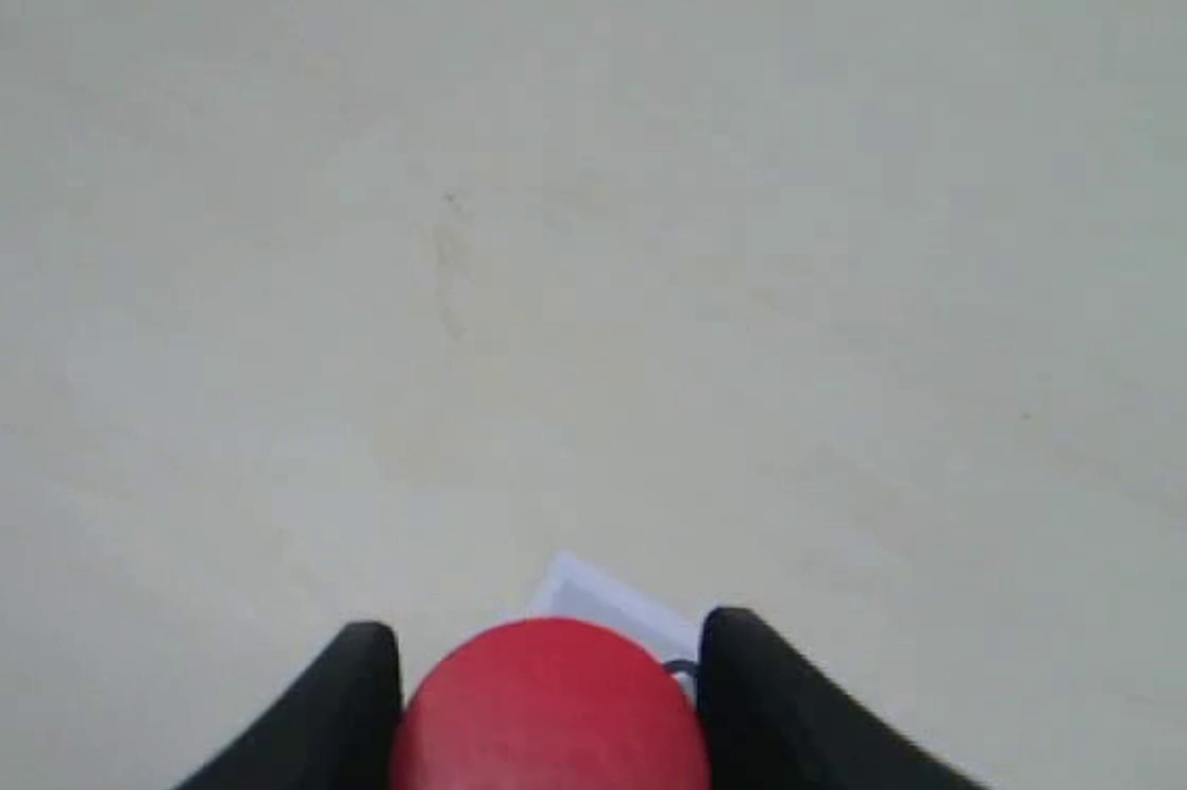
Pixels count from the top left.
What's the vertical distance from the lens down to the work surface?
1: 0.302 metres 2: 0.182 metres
2

